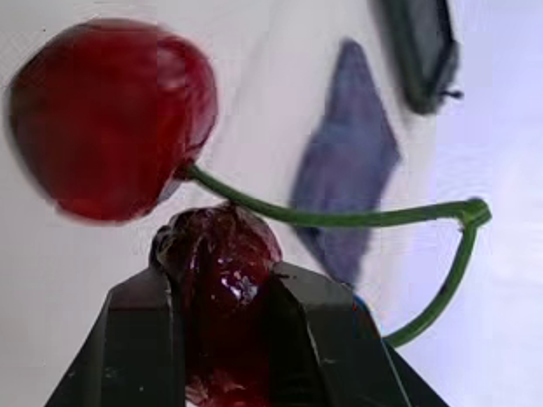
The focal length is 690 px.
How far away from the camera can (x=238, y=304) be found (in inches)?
3.55

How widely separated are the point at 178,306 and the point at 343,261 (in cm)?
48.8

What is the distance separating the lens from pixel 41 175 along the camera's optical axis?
101mm

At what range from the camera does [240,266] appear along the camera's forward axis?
3.64 inches

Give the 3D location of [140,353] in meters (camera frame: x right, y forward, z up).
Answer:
(-0.013, 0.068, -0.015)

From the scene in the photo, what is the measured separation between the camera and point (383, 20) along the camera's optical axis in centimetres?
62.8

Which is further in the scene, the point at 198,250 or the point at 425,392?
the point at 198,250

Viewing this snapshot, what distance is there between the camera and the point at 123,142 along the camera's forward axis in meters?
0.096

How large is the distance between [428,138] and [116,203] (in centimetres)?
71.0

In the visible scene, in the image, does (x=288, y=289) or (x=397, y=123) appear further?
(x=397, y=123)

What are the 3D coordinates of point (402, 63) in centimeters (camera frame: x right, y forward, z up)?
(11.9, 67.3, 13.0)

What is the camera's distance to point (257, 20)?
1.404 ft

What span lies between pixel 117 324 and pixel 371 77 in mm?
539

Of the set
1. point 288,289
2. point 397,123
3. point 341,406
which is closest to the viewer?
point 341,406

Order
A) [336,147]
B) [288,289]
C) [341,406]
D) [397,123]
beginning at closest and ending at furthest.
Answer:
[341,406]
[288,289]
[336,147]
[397,123]

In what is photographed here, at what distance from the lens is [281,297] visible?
0.289ft

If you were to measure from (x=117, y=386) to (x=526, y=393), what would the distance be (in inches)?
32.24

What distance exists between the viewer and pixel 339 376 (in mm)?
69

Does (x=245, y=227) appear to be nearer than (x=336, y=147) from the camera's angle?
Yes

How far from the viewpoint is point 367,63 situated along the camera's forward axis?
0.580 metres

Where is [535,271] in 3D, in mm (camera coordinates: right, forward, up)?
(309, 871, -83)

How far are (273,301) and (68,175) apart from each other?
3.5cm
